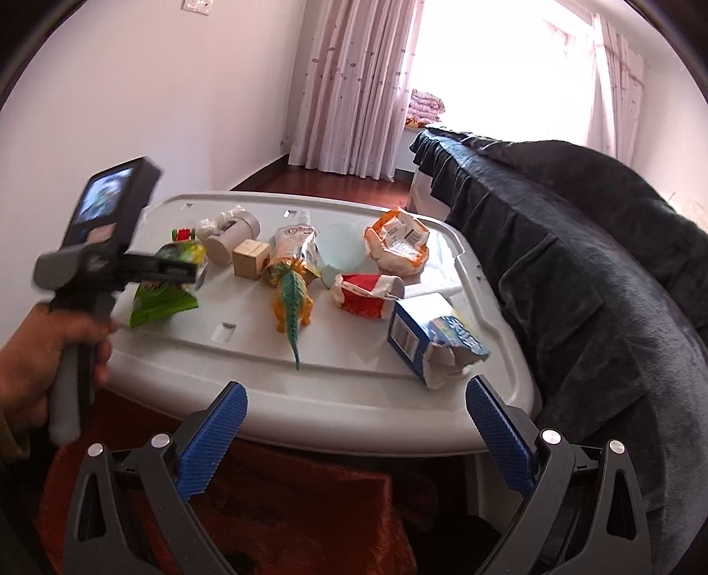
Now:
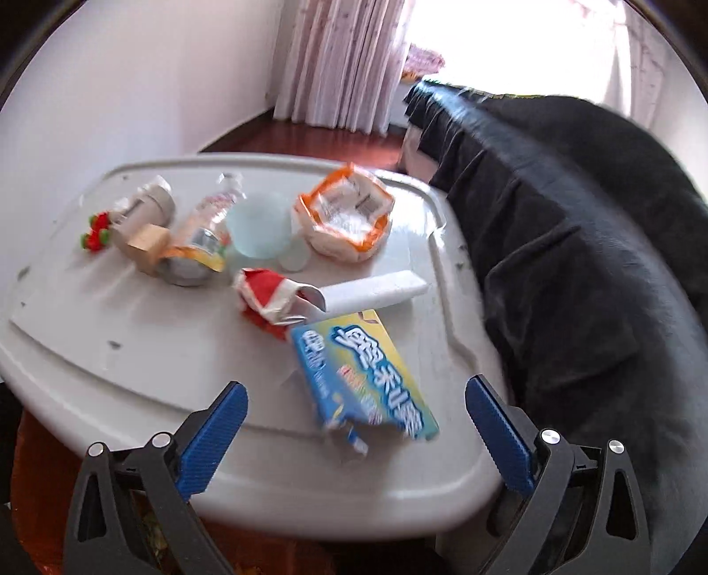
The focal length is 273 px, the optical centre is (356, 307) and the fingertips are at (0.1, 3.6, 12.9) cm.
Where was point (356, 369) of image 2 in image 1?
[439, 320]
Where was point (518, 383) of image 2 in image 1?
[530, 353]
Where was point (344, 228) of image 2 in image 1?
[402, 251]
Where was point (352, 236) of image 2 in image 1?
[409, 256]
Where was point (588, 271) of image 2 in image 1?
[566, 265]
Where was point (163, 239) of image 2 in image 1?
[266, 251]
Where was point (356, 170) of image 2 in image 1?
[402, 212]
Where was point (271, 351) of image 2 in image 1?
[367, 327]
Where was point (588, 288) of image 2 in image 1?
[567, 276]
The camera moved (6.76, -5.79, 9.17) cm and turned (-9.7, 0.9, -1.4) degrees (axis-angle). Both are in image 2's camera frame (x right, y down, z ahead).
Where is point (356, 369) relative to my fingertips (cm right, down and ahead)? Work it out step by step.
Same point in image 1: (439, 320)
Lens distortion: small
Without the rotation = (439, 320) rotated by (9.7, -0.9, 1.4) degrees = (435, 276)
Parallax in y = 276 - 369 = -93 px
Pixels from centre = 276 - 307 = -31 px
Depth = (focal length * move down - pixels from centre * move ahead) / parallax = (273 * (-5.79) - (-31) * 9.17) / (-93) = (-1580.67 - (-284.27)) / (-93) = -1296.4 / (-93) = 13.9 cm
Right of the camera = (x - centre x) * depth / focal length = (356 - 356) * 13.9 / 273 = 0.0 cm
Down from the camera = (y - centre y) * depth / focal length = (369 - 307) * 13.9 / 273 = 3.2 cm
From the fingertips = (right, down, depth) - fingertips = (0.0, 3.2, 13.9) - (0.1, 3.6, 12.9) = (-0.1, -0.4, 1.0) cm
Would the fingertips close on that exact spot? maybe
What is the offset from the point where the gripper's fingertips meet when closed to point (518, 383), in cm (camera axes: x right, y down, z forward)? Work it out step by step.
Same point in image 1: (530, 353)
Lens distortion: significant, but it mostly cancels in the depth
Without the rotation = (530, 353) rotated by (9.7, -0.9, 1.4) degrees = (521, 310)
Parallax in y = 310 - 383 = -73 px
Pixels from centre = 310 - 307 = 3 px
Depth = (focal length * move down - pixels from centre * move ahead) / parallax = (273 * (-5.79) - 3 * 9.17) / (-73) = (-1580.67 - 27.51) / (-73) = -1608.18 / (-73) = 22.0 cm
Right of the camera ≈ 15.4 cm
Down from the camera ≈ 7.4 cm
From the fingertips = (right, down, depth) - fingertips = (15.4, 7.4, 22.0) - (0.1, 3.6, 12.9) = (15.3, 3.8, 9.1) cm
Would the fingertips close on that exact spot? no
